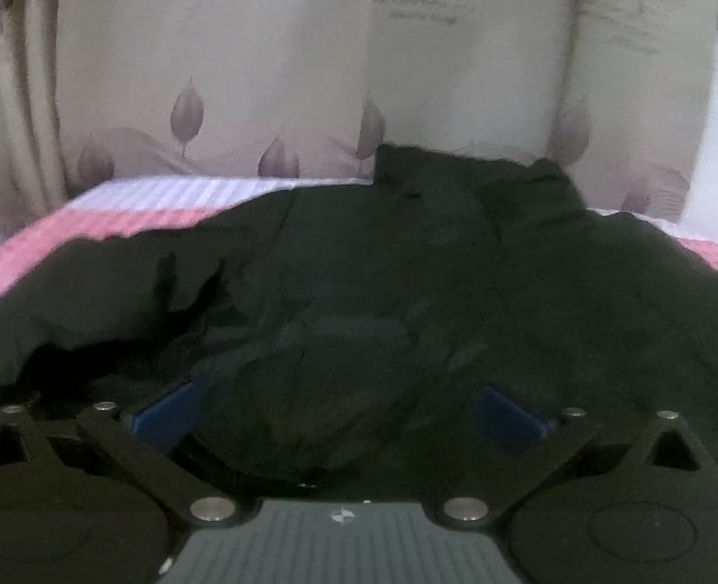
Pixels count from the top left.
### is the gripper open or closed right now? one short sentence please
the gripper is open.

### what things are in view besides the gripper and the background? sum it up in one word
jacket

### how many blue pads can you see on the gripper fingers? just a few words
two blue pads

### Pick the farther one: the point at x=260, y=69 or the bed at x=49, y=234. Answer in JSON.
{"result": "point at x=260, y=69"}

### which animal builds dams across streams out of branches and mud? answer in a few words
the beaver

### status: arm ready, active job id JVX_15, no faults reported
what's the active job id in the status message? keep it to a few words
it's JVX_15

